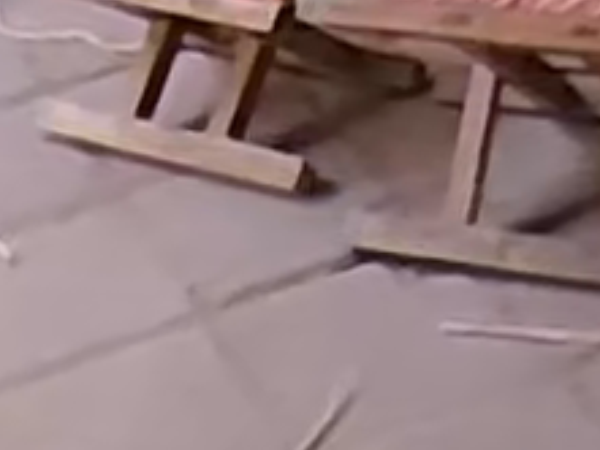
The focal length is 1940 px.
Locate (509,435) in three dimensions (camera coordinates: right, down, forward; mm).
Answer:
(150, 151, 1392)

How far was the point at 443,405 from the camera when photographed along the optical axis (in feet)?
4.691

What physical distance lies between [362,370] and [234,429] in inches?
4.40

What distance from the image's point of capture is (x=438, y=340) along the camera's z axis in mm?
1498

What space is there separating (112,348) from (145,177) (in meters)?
0.228

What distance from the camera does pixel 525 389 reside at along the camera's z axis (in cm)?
143.4

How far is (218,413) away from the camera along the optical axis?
144.6 cm

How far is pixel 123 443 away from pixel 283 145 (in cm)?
39.9

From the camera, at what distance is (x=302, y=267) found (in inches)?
63.05

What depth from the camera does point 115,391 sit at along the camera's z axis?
1483 millimetres

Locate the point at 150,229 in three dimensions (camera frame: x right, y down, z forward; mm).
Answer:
(-127, 3, 1663)

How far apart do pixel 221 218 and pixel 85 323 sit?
0.168 metres

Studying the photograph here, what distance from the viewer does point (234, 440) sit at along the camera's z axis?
1.421 metres

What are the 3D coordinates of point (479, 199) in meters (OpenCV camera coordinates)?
(0.149, -0.021, 1.611)

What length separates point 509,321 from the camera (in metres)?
1.504

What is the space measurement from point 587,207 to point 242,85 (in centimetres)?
35.1

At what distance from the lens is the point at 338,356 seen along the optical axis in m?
1.494
